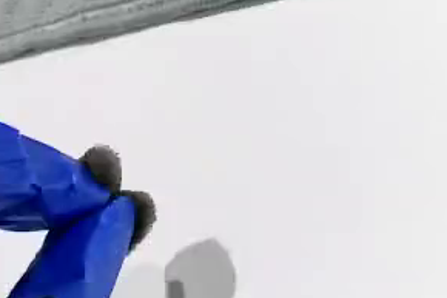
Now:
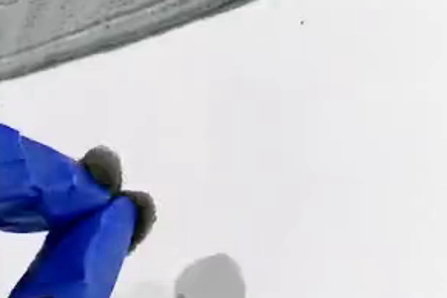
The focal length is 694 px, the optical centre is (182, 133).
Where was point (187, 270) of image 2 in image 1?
[178, 256]
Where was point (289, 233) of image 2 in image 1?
[279, 221]
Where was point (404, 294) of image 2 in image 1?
[391, 280]
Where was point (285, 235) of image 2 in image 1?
[276, 223]
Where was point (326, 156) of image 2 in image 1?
[315, 145]
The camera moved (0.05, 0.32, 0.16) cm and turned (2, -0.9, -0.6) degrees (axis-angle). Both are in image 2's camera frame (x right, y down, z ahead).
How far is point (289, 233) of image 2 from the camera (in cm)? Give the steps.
In image 1: (279, 221)
Lens distortion: small
With the camera's turn undone = (279, 221) rotated by (-2, 0.9, 0.6) degrees = (290, 247)
Shift in y = 247 − 233 = 14 px
Pixels from centre = 247 − 133 = 114 px
Depth = (focal length × move down − pixels from centre × move ahead) ÷ shift = (694 × 0.32 − 114 × 0.16) ÷ 14 = (222.08 − 18.24) ÷ 14 = 203.84 ÷ 14 = 14.6 cm
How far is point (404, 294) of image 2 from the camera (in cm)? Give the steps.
In image 1: (391, 280)
Lens distortion: small
With the camera's turn undone = (391, 280) rotated by (-2, 0.9, 0.6) degrees = (403, 309)
Shift in y = 309 − 294 = 15 px
Pixels from centre = 309 − 133 = 176 px
Depth = (focal length × move down − pixels from centre × move ahead) ÷ shift = (694 × 0.32 − 176 × 0.16) ÷ 15 = (222.08 − 28.16) ÷ 15 = 193.92 ÷ 15 = 12.9 cm
